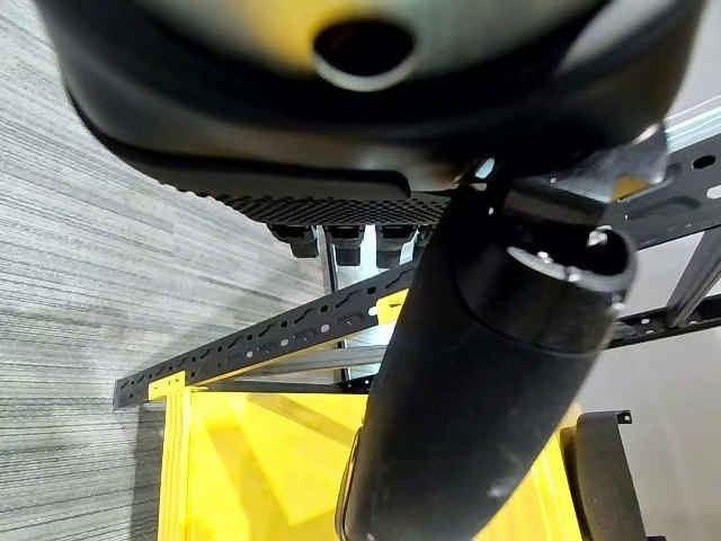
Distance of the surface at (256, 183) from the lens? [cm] 6.9 centimeters
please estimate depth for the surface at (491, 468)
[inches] 3.1 inches
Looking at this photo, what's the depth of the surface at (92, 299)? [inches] 21.5 inches
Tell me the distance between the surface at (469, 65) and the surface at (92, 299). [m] 0.681 meters
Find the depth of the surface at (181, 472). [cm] 41.0 centimeters
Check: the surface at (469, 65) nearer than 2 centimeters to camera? Nope
